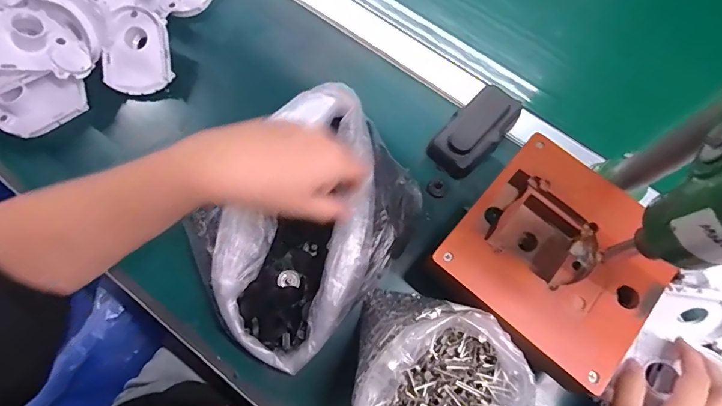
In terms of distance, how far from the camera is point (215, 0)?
0.485 metres

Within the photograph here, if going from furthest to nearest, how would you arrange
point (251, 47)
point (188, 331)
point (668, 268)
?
point (251, 47)
point (188, 331)
point (668, 268)

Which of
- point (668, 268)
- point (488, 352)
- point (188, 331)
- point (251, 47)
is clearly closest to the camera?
point (488, 352)

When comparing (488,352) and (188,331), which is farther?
(188,331)

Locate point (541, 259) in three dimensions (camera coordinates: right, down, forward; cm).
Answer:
(15.5, 4.8, 35.7)

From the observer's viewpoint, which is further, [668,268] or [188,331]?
[188,331]

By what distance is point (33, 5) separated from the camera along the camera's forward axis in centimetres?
40.5

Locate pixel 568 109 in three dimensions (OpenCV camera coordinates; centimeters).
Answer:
(52.7, -23.9, 105.4)

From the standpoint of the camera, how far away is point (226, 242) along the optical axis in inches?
13.69

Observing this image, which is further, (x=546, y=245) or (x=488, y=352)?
(x=546, y=245)

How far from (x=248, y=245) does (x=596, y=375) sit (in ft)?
0.926

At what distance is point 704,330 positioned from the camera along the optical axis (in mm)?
362

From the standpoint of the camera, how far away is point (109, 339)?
0.519 metres

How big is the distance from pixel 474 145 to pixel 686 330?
247 mm

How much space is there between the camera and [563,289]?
320mm

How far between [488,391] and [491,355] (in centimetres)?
2.3

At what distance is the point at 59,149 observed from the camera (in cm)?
44.4

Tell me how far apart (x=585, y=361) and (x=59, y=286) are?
0.380 m

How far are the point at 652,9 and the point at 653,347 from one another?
0.787 metres

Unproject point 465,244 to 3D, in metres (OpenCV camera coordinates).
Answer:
(0.082, 0.032, 0.327)

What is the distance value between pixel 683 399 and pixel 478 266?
173mm

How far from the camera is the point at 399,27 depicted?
507 millimetres

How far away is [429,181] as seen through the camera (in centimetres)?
42.3
